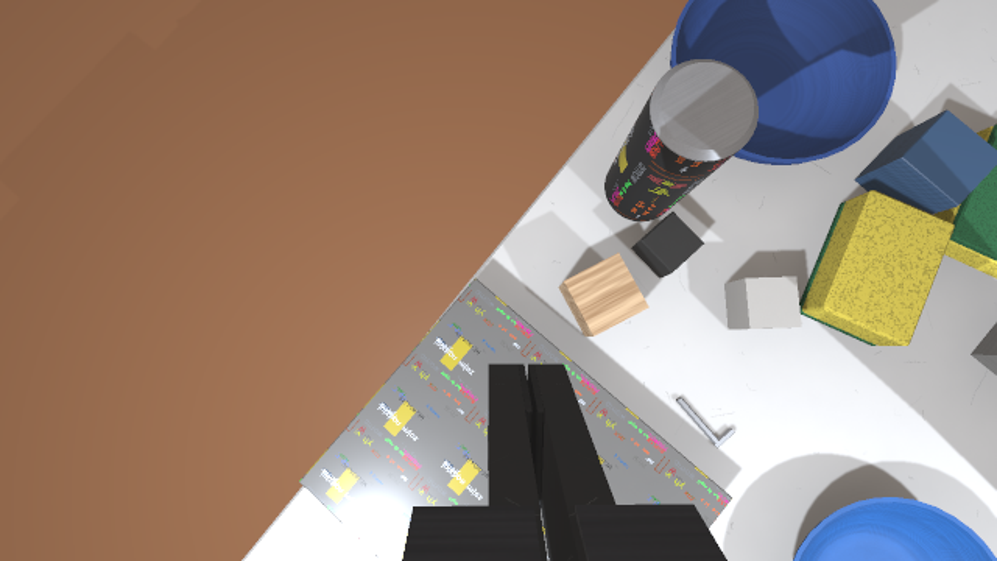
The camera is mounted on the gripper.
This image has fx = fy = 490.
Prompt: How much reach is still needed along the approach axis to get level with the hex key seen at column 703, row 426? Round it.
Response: 8 inches.

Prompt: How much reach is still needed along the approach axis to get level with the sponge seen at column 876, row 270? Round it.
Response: 8 inches.

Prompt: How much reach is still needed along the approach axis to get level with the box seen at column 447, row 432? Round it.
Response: 7 inches.

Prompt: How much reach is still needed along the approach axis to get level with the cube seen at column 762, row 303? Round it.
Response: 8 inches.

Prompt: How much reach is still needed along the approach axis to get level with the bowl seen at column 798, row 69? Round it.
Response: 11 inches.

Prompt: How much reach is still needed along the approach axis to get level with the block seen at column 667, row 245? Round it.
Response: 8 inches.

